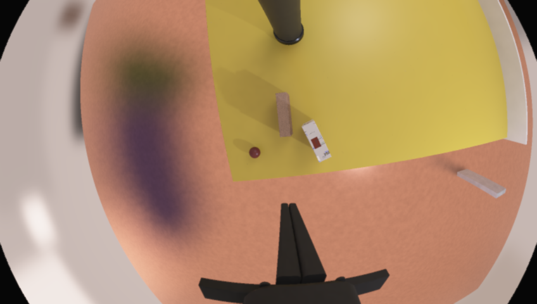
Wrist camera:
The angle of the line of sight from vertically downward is 18°.
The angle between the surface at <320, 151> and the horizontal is 0°.
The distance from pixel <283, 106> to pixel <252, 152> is 0.161m.
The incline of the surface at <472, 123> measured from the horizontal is 0°.
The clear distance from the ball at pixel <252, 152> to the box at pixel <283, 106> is 0.082m.
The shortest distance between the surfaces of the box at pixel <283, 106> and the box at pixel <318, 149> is 0.032m.
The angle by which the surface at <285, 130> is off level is 0°.
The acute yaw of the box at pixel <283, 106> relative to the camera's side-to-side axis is 84°.
